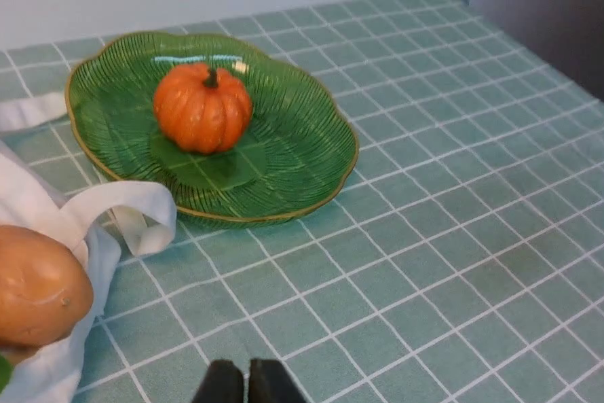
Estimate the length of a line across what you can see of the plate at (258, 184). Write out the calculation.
True size ≈ 24.1 cm
Edge pixels: (79, 64), (338, 190)
Apparent size = √((338 - 79)² + (190 - 64)²) = 288 px
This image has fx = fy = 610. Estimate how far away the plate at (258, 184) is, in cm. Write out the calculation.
Depth = focal length · true size / apparent size = 610 · 24.1 / 288 = 51.0 cm
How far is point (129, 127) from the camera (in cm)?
53.0
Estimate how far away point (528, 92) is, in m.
0.757
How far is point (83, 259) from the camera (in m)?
0.347
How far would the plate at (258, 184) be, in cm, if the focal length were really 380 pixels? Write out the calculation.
Depth = focal length · true size / apparent size = 380 · 24.1 / 288 = 31.8 cm
